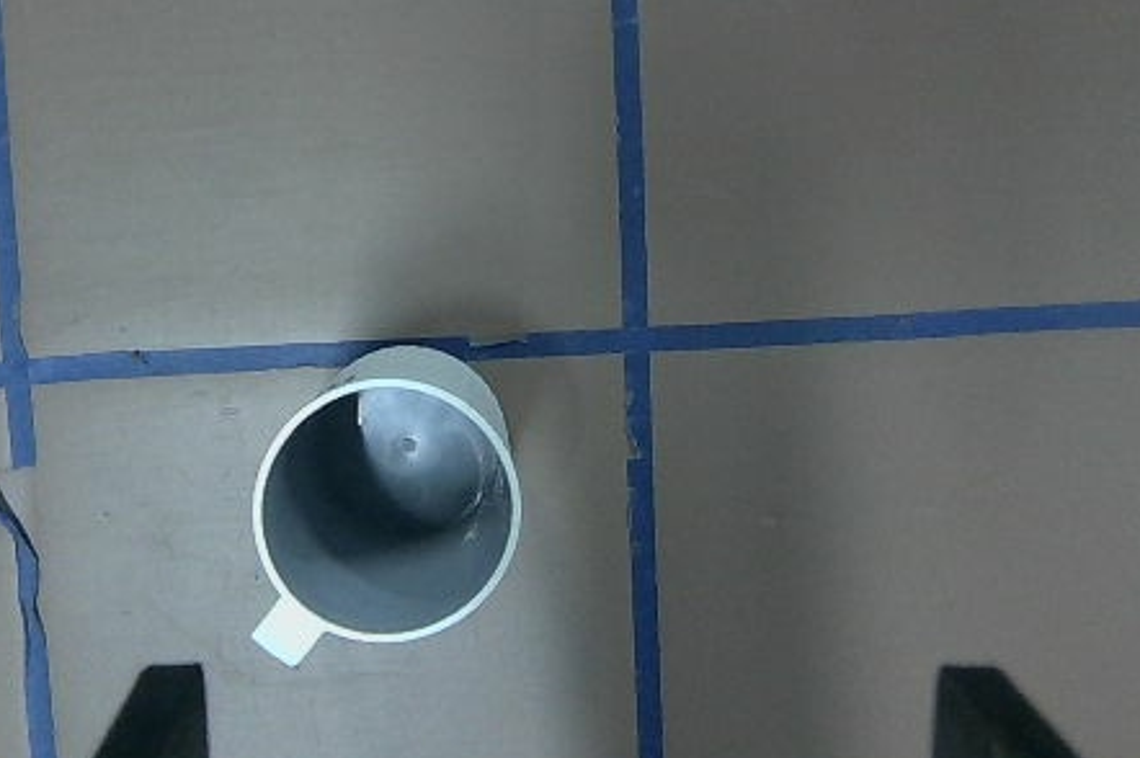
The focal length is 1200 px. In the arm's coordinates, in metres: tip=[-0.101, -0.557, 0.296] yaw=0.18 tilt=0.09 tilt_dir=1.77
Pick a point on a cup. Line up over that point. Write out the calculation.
Cup: pixel (385, 516)
Where the gripper would land: (509, 392)
Error right in the picture ≈ -0.049 m
Error up in the picture ≈ -0.047 m
Picture right, in the arm's axes = (cos(yaw), sin(yaw)) = (cos(0.18), sin(0.18)) = (0.984, 0.179)
Picture up, in the arm's axes = (-sin(yaw), cos(yaw)) = (-0.179, 0.984)
Move = error right × picture right + error up × picture up = -0.049 × (0.984, 0.179) + (-0.047) × (-0.179, 0.984) = (-0.040, -0.055) m
Goal = tip + move = (-0.101, -0.557) + (-0.040, -0.055) = (-0.141, -0.612) m
Distance to move = √((-0.040)² + (-0.055)²) = 0.068 m
Lined up to begin with (within 0.02 m)? 0.068 ≥ 0.02, so no
